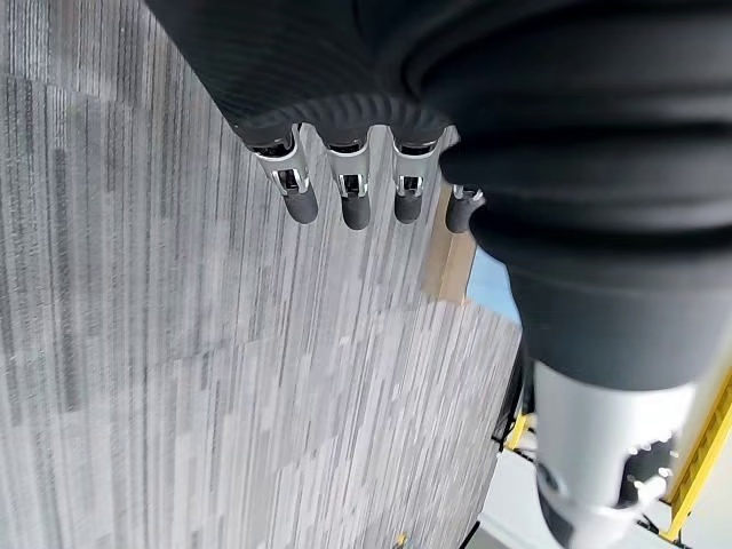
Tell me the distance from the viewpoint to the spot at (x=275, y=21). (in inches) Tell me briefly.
From the lens, the spot at (x=275, y=21) is about 2.5 inches away.
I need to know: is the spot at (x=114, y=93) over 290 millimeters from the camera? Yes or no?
Yes.
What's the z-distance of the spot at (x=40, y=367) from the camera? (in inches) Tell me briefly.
Along the camera's viewing axis, the spot at (x=40, y=367) is 18.9 inches out.
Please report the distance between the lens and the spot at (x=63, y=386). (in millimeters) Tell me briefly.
Along the camera's viewing axis, the spot at (x=63, y=386) is 506 millimeters out.
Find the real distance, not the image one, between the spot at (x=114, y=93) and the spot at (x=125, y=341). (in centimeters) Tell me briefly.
A string stretched from the spot at (x=114, y=93) to the spot at (x=125, y=341) would measure 34.3 centimeters.
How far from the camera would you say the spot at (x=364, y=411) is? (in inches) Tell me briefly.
The distance from the camera to the spot at (x=364, y=411) is 45.0 inches.
